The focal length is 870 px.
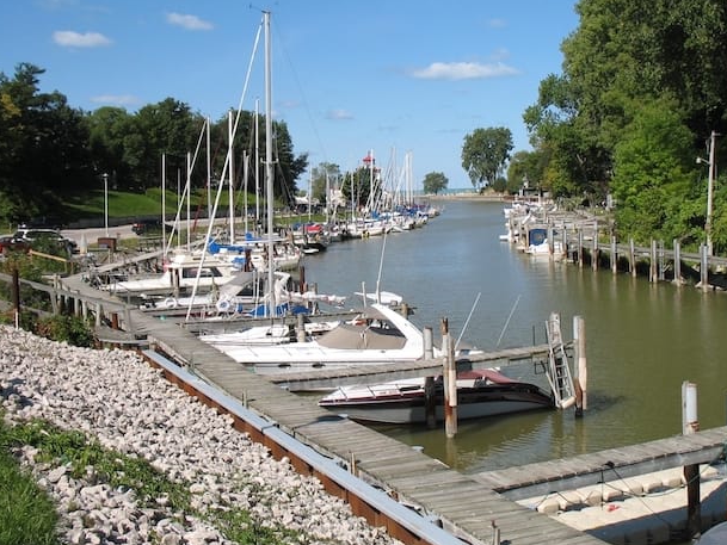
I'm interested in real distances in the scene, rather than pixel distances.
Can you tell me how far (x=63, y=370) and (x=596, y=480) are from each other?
40.1 ft

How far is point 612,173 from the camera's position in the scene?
210ft

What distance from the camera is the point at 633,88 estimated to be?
182 ft

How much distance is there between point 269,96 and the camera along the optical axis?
103ft

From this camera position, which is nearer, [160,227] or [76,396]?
[76,396]

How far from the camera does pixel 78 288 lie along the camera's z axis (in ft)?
116

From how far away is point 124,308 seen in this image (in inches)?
1041

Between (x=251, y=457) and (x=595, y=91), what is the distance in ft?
191

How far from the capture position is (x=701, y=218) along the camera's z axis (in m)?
46.2

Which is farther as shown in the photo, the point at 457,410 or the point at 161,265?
the point at 161,265

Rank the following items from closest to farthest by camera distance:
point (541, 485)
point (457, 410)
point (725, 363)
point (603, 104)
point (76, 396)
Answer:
1. point (541, 485)
2. point (76, 396)
3. point (457, 410)
4. point (725, 363)
5. point (603, 104)

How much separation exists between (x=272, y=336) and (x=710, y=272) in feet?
90.8

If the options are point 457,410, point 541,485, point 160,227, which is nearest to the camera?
point 541,485

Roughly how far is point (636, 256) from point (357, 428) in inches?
1545

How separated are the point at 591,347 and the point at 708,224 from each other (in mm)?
17293

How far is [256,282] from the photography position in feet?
107

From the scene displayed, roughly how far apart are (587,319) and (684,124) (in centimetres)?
2156

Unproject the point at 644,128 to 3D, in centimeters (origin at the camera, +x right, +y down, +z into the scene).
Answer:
(1655, -852, 5022)

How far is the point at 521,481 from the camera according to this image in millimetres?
12122

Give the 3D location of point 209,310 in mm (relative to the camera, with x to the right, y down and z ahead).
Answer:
(-5485, 1354, 31190)

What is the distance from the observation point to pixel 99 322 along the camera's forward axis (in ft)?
92.2

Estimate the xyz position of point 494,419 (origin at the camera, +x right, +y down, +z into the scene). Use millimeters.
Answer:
(3224, 3596, 21273)

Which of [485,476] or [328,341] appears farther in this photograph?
[328,341]
